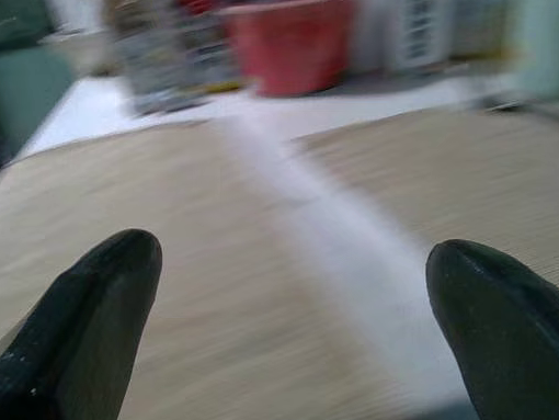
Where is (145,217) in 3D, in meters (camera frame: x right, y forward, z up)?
(-0.073, 0.238, -0.004)

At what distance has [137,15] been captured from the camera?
0.456 m

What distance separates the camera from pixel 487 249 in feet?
0.294

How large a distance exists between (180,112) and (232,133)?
0.107 metres

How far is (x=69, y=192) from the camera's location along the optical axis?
0.281m

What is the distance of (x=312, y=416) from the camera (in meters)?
0.121

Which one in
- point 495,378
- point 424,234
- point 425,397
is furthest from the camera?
point 424,234

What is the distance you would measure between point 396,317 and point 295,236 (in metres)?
0.067

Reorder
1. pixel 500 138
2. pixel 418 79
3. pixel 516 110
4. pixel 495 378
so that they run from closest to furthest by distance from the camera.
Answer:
pixel 495 378, pixel 500 138, pixel 516 110, pixel 418 79

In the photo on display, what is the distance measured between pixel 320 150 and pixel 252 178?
0.055 metres

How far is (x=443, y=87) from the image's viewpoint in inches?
15.59

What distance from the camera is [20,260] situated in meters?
0.210

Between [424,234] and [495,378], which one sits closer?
[495,378]

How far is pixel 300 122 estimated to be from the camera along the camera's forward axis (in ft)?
1.178

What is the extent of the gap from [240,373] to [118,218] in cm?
13.6

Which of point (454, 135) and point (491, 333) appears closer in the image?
point (491, 333)

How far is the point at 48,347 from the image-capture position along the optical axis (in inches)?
2.33

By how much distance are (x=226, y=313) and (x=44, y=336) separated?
104 millimetres

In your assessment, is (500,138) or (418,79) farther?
(418,79)

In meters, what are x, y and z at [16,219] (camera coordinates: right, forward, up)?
(-0.153, 0.251, -0.006)

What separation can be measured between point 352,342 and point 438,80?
340mm

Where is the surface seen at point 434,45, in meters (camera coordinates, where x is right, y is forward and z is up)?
(0.144, 0.422, 0.153)

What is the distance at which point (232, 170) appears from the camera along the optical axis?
28.4 cm
